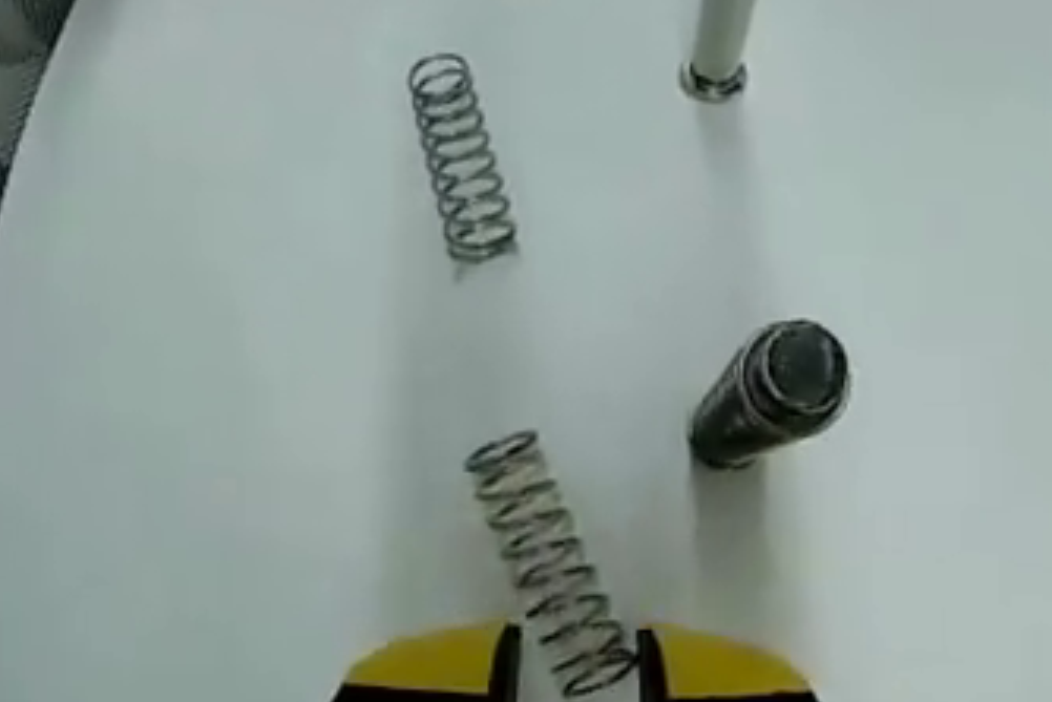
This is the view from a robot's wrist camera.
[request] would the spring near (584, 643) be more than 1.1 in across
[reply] No
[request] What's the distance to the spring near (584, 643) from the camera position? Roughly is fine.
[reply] Around 12 cm
